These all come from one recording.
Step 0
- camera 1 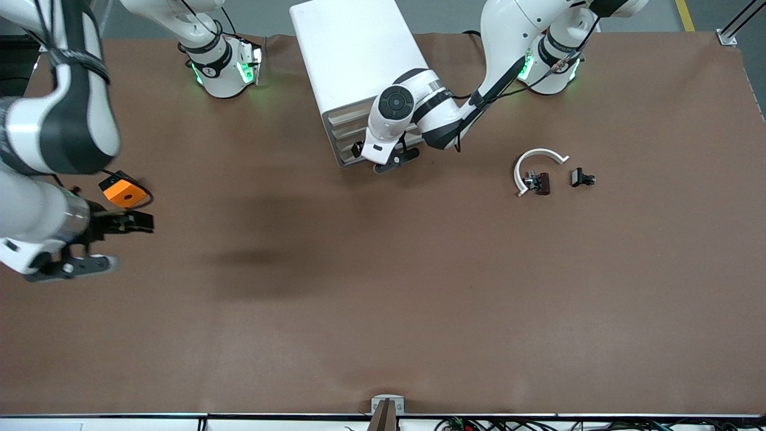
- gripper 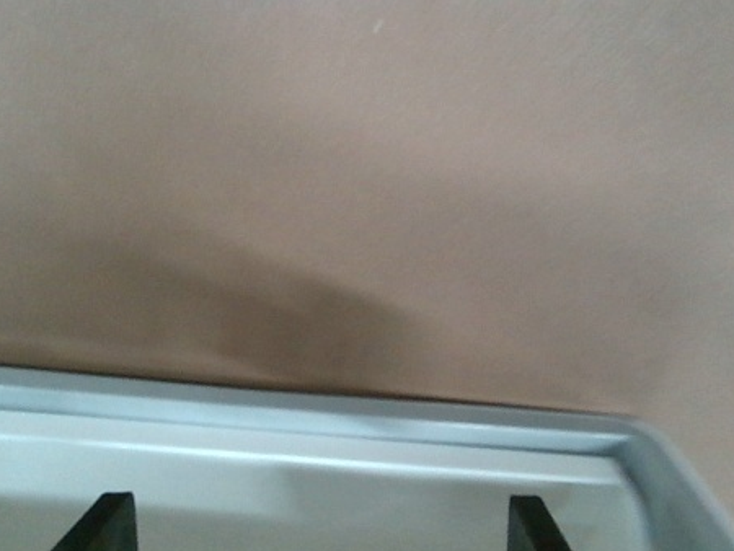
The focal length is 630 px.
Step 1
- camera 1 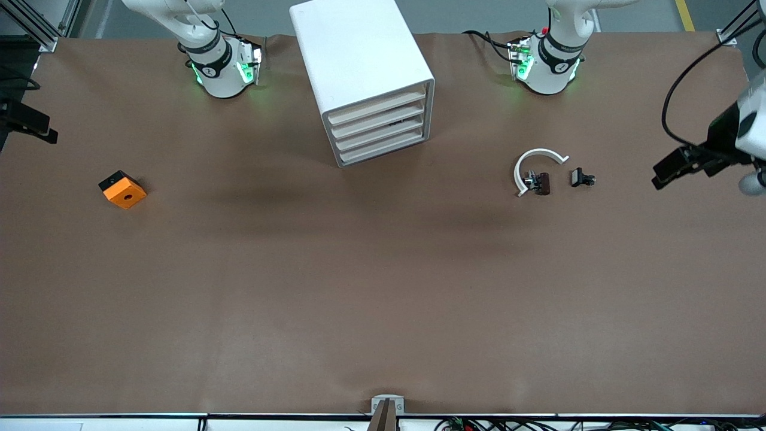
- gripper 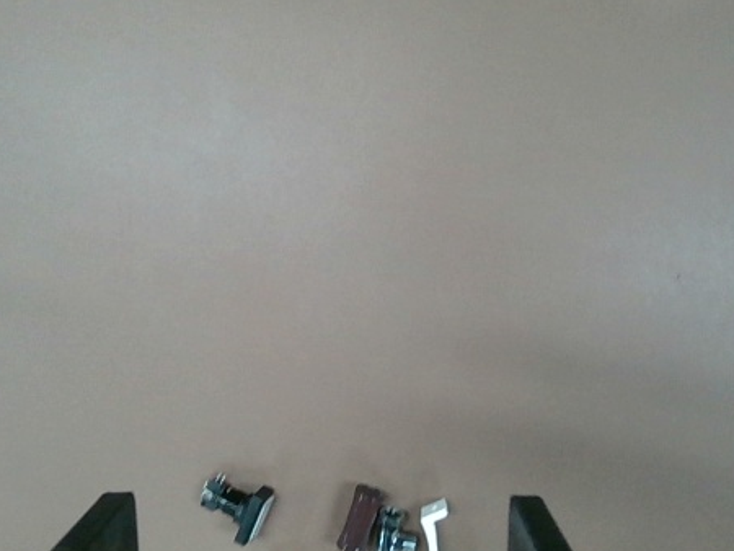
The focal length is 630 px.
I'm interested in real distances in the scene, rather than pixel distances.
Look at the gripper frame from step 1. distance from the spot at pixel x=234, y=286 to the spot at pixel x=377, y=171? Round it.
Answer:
~17 centimetres
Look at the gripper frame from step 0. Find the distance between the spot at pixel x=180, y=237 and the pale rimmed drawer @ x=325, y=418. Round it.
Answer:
~7 centimetres
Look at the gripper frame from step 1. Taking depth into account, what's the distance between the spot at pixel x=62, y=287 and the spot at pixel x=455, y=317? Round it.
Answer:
~38 centimetres
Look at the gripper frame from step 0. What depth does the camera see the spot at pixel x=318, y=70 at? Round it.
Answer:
~17 centimetres
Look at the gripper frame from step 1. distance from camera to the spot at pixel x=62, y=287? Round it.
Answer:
~60 centimetres
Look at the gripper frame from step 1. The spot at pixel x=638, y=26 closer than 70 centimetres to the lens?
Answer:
Yes
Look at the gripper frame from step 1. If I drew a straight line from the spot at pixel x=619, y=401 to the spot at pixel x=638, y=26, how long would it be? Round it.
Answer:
~34 centimetres
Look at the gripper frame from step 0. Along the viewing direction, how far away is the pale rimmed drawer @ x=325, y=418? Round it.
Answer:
~20 centimetres
